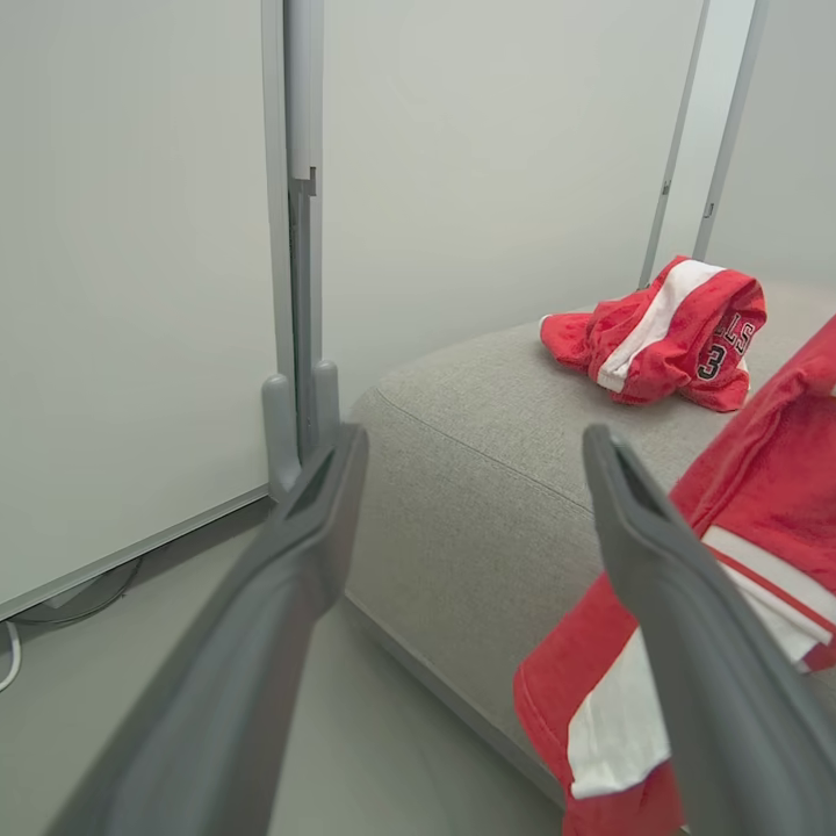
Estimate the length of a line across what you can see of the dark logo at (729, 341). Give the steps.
Actual size ~ 5.5 cm
Edges: (710, 379), (741, 318)
Size in pixels = sqrt((741 - 710)**2 + (379 - 318)**2) = 68 px
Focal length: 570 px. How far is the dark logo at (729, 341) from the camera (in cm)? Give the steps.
Depth = focal length * actual size / size in pixels = 570 * 5.5 / 68 = 46.1 cm
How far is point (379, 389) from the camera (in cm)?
55.0
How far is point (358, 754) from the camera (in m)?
0.556
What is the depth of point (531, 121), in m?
0.951
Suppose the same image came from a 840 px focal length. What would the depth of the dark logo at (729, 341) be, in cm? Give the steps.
Depth = focal length * actual size / size in pixels = 840 * 5.5 / 68 = 67.9 cm
